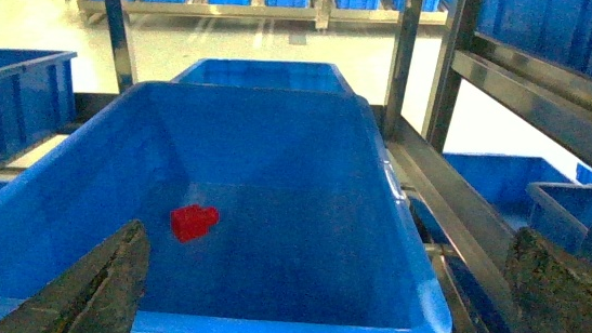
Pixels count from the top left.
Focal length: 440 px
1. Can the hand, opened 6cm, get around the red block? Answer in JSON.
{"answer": true}
